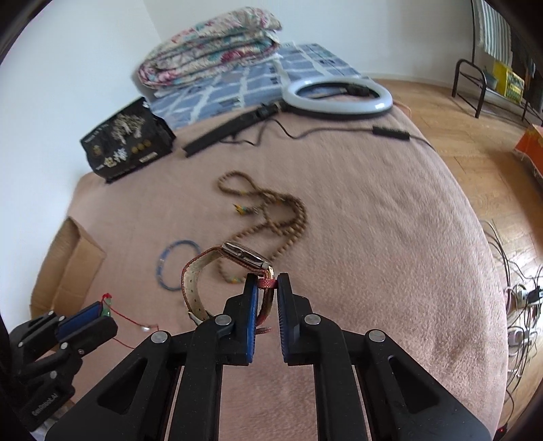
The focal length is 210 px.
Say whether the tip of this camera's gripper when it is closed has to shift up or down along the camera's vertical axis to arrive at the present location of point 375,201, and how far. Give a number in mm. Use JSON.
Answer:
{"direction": "up", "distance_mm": 66}

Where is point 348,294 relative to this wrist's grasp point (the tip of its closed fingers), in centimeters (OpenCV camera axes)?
(7.7, 3.0, 5.3)

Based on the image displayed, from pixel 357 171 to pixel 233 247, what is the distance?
0.220 meters

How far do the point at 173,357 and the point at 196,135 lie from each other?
458 millimetres

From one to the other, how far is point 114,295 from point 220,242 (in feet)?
0.648

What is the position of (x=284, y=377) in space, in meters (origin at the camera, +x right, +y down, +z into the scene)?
(0.016, 0.139, 0.154)

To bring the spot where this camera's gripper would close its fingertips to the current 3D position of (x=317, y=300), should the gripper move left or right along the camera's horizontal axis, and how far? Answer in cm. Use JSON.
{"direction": "right", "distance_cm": 4.6}

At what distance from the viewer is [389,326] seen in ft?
0.507

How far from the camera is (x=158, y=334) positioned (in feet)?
0.213

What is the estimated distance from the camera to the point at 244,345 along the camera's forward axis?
67mm

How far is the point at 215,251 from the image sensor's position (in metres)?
0.122

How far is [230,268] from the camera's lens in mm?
227

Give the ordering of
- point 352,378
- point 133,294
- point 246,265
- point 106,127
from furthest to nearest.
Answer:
point 106,127 → point 133,294 → point 246,265 → point 352,378

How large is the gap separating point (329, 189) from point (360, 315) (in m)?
0.157

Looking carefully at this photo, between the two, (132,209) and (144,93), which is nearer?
(132,209)

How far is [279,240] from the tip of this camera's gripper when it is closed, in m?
0.107

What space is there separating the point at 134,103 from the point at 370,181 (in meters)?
0.463

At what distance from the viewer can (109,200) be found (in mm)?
390

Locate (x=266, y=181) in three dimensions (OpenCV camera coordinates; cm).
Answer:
(-0.1, -6.1, 28.8)

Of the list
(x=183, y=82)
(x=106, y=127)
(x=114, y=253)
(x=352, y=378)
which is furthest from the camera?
(x=183, y=82)

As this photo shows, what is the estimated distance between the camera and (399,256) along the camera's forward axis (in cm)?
18.7

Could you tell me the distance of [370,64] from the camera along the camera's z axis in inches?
41.29

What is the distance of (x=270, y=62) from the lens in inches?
28.95

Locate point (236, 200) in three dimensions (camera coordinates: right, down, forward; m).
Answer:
(-0.043, -0.034, 0.283)

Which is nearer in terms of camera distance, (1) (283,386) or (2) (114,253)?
(1) (283,386)

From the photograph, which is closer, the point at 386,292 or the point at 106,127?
the point at 386,292

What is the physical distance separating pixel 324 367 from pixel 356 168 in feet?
0.880
